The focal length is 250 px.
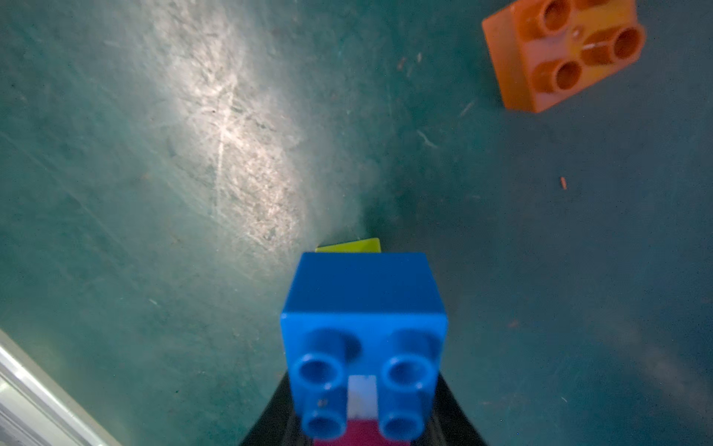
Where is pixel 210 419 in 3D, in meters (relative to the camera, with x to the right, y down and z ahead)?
(-0.101, 0.132, 0.175)

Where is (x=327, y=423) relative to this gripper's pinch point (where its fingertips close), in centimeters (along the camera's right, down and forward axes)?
(-1.2, -0.1, -2.9)

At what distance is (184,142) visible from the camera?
105 mm

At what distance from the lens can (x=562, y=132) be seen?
4.03 inches

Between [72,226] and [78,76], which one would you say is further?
[72,226]

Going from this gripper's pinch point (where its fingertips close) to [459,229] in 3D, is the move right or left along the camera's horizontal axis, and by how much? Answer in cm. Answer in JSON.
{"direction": "right", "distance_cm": 4.5}

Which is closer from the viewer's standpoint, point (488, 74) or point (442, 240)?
point (488, 74)

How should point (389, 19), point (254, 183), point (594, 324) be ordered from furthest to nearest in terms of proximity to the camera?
point (594, 324) > point (254, 183) > point (389, 19)

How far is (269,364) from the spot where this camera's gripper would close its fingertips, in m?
0.089

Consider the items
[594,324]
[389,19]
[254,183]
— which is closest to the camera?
[389,19]

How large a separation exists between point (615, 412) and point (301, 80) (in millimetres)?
272

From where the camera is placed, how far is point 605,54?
0.245 feet

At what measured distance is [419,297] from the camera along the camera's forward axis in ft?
0.216

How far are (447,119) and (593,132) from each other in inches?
2.40

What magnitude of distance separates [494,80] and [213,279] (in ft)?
0.505

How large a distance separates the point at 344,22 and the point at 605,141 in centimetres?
11.5

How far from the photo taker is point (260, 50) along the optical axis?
92 millimetres

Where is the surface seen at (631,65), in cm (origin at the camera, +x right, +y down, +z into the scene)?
(10.4, -5.3, 9.3)

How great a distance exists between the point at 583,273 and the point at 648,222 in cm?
3.4

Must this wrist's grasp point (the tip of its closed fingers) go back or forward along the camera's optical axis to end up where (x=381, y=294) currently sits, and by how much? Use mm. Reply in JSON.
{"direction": "back", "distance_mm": 28}

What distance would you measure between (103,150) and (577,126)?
0.649 feet

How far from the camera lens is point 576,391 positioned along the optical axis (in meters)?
0.162

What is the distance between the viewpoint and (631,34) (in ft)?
0.246

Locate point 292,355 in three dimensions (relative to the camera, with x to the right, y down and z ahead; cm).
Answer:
(-1.6, 3.3, 6.5)

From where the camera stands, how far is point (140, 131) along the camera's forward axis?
10.3 centimetres

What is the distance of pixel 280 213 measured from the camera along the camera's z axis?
4.58 inches

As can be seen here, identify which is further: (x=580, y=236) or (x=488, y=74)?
(x=580, y=236)
